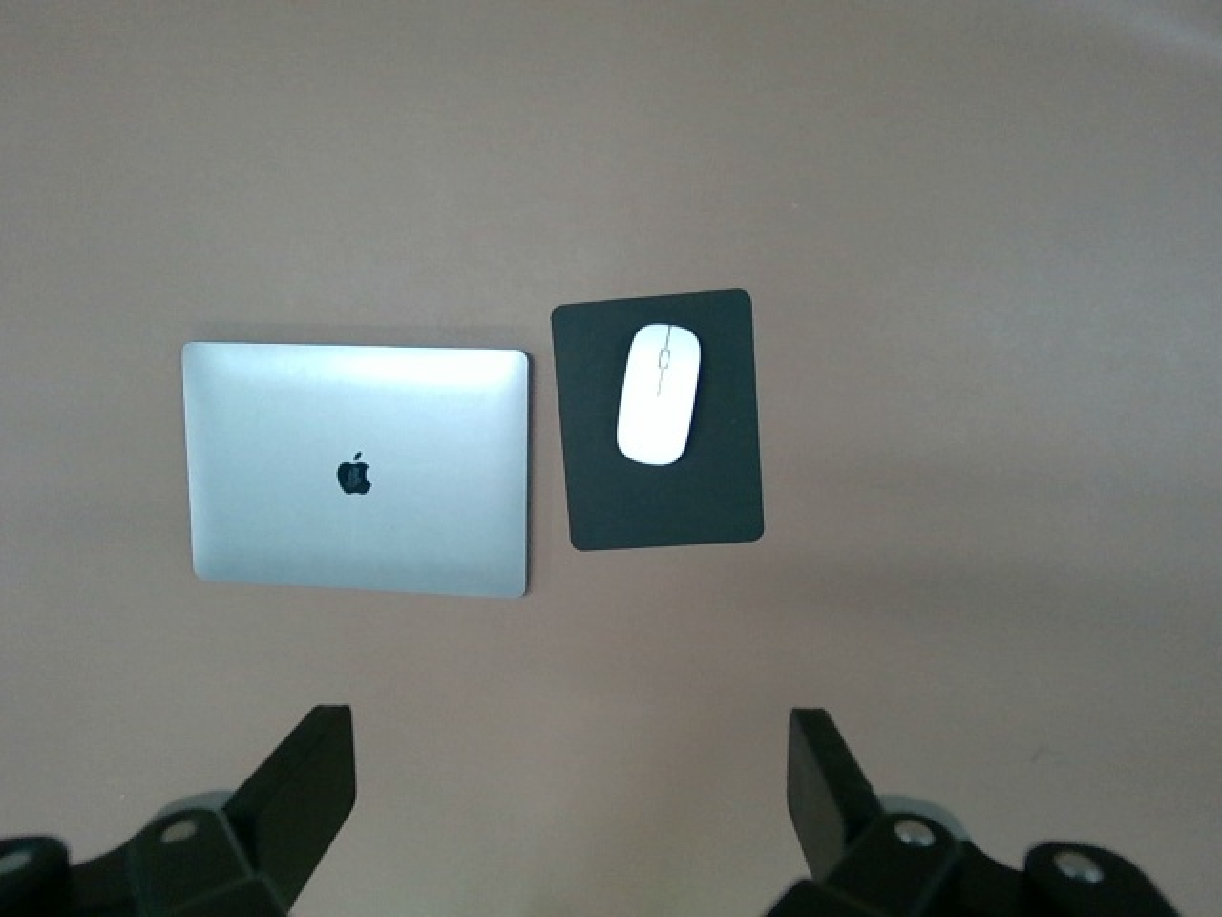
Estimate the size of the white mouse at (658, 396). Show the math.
True size ≈ 11.2 cm
Opposite edges: (647, 462), (670, 325)
Size in the image = √((670 - 647)² + (462 - 325)²) = 139 px
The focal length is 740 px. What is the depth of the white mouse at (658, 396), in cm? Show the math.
Depth = focal length · true size / size in the image = 740 · 11.2 / 139 = 59.6 cm
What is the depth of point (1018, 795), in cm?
63.6
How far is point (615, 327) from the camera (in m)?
0.609
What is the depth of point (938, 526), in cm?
61.0
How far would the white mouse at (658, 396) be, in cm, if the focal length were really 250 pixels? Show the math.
Depth = focal length · true size / size in the image = 250 · 11.2 / 139 = 20.1 cm
